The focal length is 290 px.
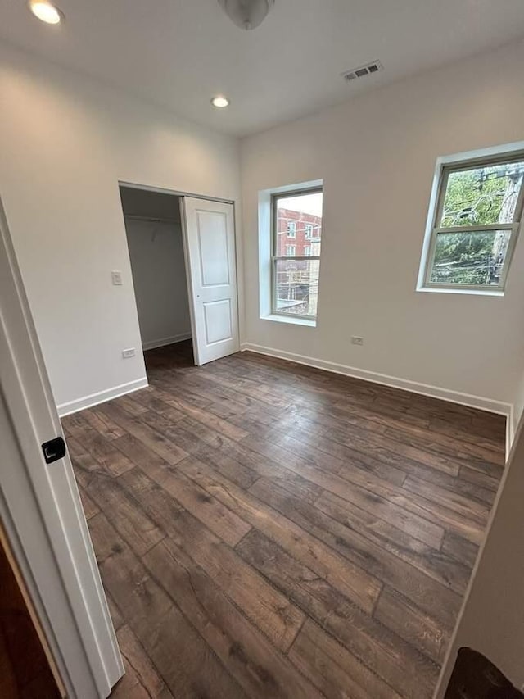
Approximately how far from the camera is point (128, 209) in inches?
154

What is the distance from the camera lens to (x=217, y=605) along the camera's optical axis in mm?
1191

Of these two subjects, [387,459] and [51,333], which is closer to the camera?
[387,459]

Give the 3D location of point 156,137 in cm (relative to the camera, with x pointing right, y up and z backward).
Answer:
(-104, 210, -282)

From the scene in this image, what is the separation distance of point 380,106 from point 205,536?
3.62 meters

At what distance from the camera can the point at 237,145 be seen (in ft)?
11.8

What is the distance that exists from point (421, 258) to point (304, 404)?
5.81 ft

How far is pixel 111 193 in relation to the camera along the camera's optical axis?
8.61 ft

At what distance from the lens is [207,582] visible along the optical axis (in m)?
1.28

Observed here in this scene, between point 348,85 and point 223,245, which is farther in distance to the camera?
point 223,245

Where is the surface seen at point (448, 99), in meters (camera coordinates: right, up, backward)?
(1.51, 2.02, -2.31)

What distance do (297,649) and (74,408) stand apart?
8.49 ft

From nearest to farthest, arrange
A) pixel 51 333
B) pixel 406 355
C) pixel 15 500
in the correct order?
pixel 15 500 → pixel 51 333 → pixel 406 355

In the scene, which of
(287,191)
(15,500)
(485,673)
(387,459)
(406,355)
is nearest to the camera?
(485,673)

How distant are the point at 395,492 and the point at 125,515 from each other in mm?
1598

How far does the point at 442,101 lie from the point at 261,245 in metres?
2.19

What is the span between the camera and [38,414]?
0.64m

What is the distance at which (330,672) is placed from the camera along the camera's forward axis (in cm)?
100

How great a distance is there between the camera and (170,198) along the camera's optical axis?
11.9 feet

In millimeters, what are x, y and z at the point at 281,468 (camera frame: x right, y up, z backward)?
(132, -813, -1952)

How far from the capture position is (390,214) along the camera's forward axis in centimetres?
276

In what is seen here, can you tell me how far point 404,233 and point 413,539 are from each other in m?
2.49

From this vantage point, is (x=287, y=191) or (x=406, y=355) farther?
(x=287, y=191)
